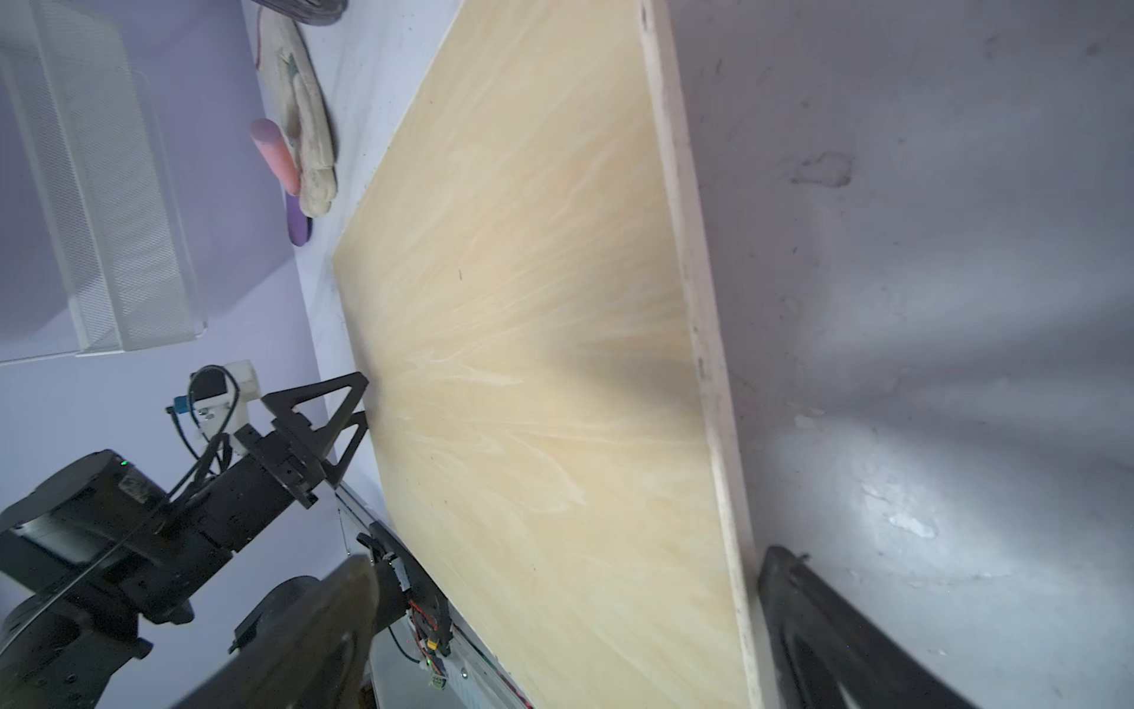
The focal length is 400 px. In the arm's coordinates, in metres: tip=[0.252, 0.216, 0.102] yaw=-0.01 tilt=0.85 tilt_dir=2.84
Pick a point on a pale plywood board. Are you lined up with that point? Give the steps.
Pale plywood board: pixel (537, 338)
Where the gripper would land if lowered vertically: (650, 508)
Gap right in the image ≈ -0.052 m
Gap up in the image ≈ 0.039 m
Image right, in the arm's axes = (cos(yaw), sin(yaw)) = (cos(-0.01), sin(-0.01)) = (1.000, -0.010)
Image up, in the arm's axes = (-sin(yaw), cos(yaw)) = (0.010, 1.000)
Move = gap right · image right + gap up · image up = -0.052 · (1.000, -0.010) + 0.039 · (0.010, 1.000) = (-0.052, 0.040) m
New position = tip + move = (0.252, 0.216) + (-0.052, 0.040) = (0.200, 0.256) m
Distance to move = √((-0.052)² + 0.040²) = 0.066 m
Lined up (within 0.02 m)? 0.066 ≥ 0.02, so no
